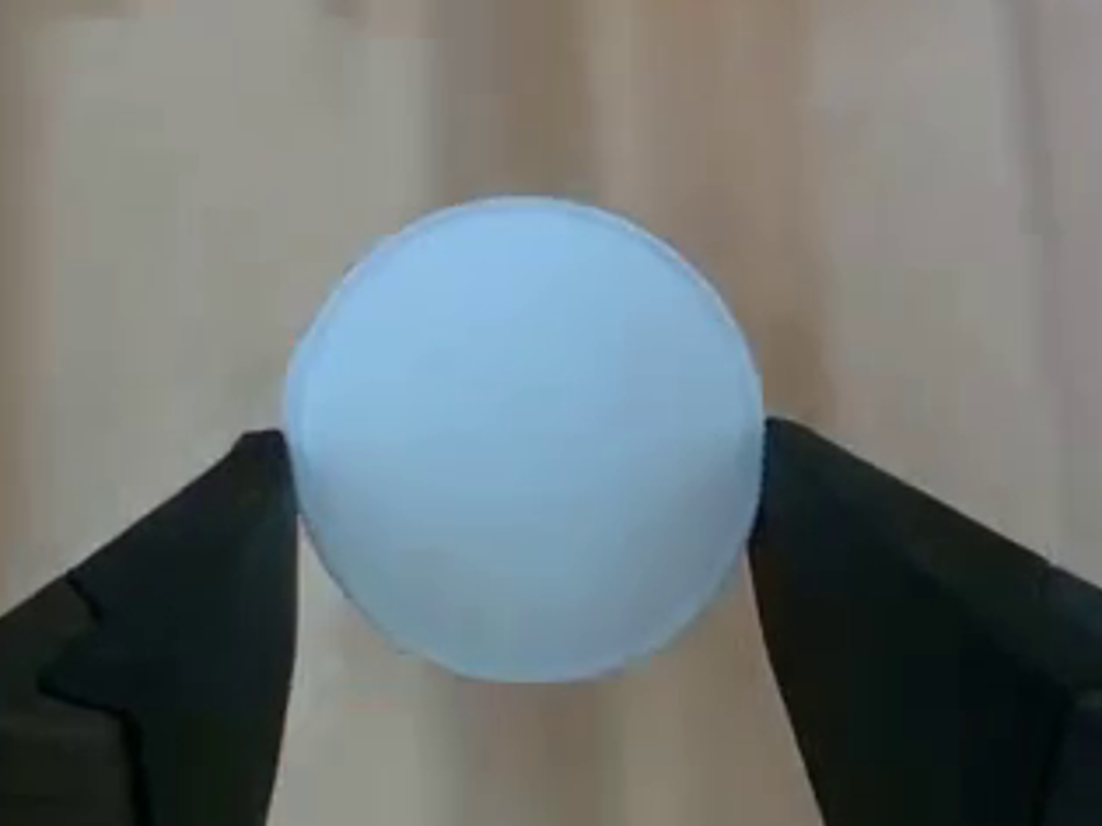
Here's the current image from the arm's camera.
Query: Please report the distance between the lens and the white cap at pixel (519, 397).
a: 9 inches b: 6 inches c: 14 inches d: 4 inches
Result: d
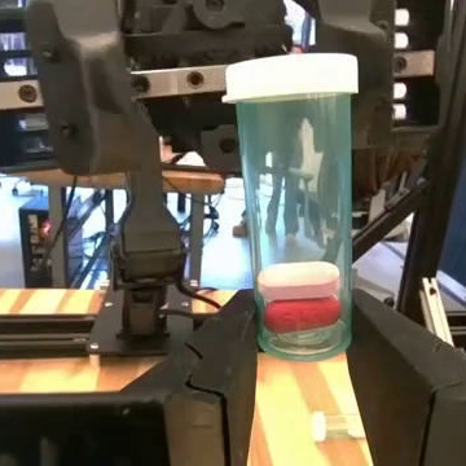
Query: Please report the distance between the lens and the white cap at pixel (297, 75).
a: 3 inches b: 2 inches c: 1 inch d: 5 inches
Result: a
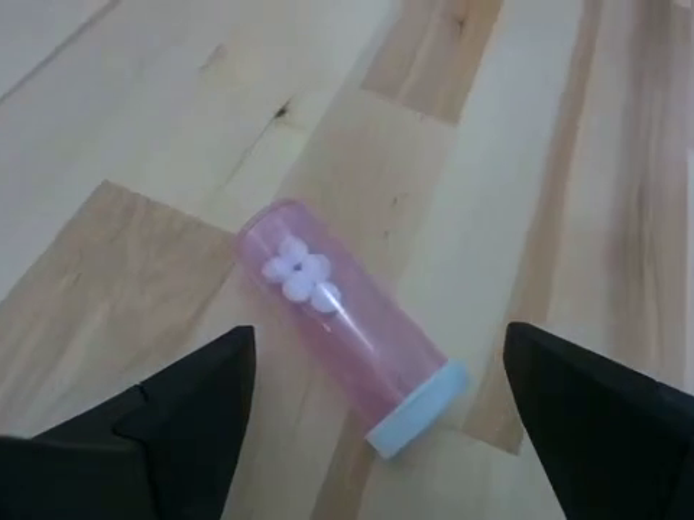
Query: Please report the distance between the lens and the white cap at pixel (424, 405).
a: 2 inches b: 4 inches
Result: b
